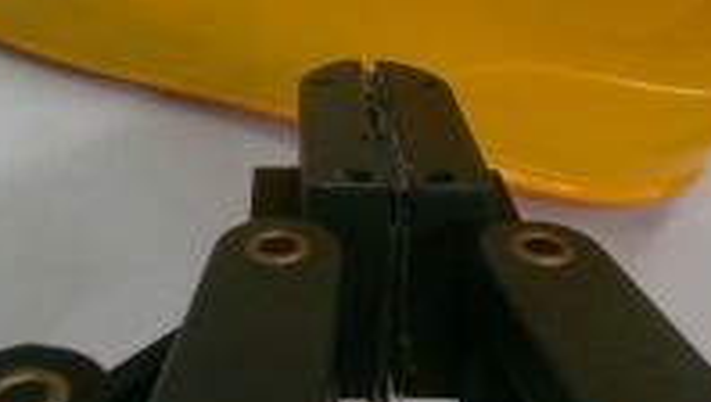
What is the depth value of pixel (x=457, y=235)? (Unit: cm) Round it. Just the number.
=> 9
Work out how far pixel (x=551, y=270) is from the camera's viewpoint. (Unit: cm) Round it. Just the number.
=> 8
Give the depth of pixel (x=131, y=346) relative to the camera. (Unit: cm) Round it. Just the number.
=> 14
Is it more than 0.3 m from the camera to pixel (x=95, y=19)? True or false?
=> false
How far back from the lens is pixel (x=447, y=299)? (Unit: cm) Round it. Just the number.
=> 9
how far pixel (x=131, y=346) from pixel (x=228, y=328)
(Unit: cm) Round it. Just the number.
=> 8
